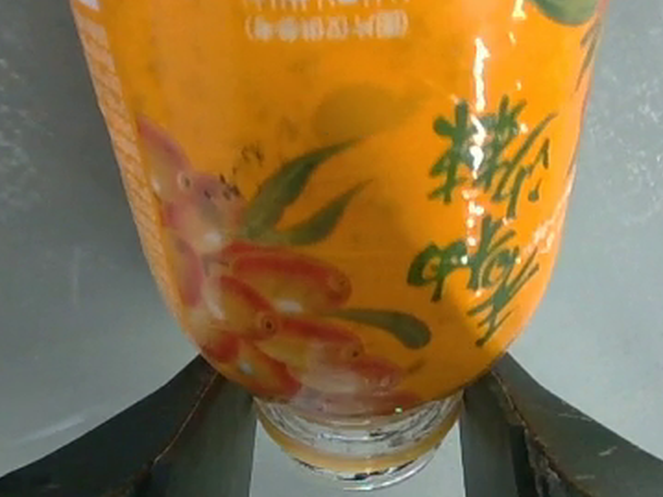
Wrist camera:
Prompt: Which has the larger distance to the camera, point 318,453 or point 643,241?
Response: point 643,241

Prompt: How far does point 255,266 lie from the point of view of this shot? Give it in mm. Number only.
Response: 82

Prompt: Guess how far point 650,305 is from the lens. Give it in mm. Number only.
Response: 205

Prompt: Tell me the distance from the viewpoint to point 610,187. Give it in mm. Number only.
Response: 171

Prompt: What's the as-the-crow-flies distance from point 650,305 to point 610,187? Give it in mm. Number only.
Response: 53

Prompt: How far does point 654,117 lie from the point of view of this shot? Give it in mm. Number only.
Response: 161

